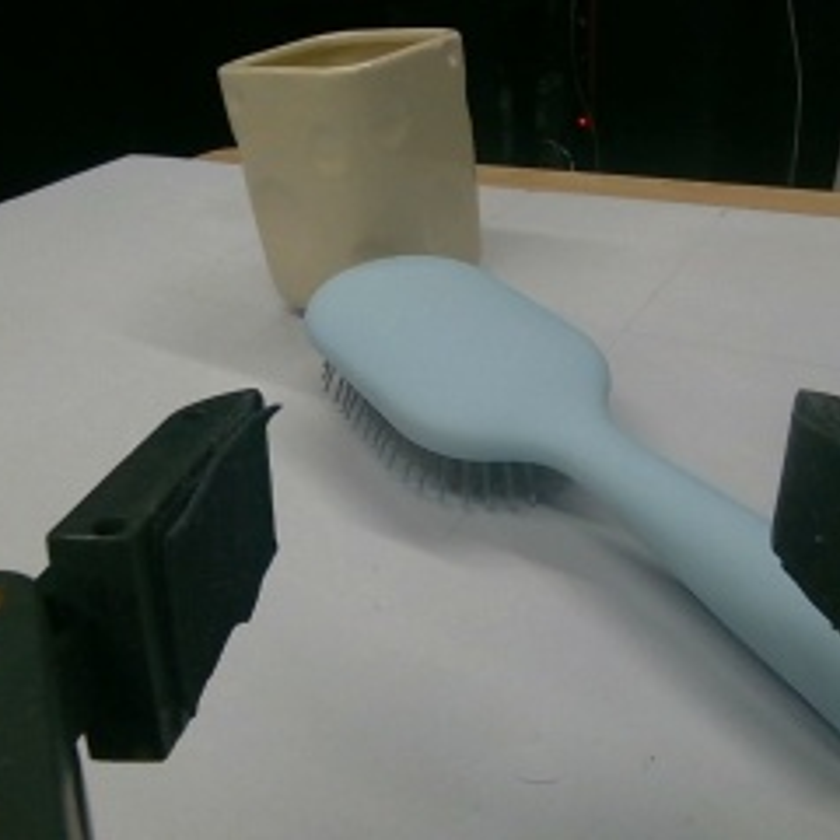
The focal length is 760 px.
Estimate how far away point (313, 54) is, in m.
0.338
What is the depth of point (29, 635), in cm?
6.1
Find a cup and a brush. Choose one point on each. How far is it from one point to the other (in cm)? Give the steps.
Cup: at (348, 117), depth ≈ 27.5 cm
Brush: at (477, 376), depth ≈ 21.5 cm
Offset in the image plane ≈ 10.8 cm
Depth offset = 27.5 - 21.5 = 6.0 cm
Straight-line distance = √(offset in the image plane² + depth offset²) = √(10.8² + 6.0²) = 12.4 cm
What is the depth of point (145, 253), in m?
0.444
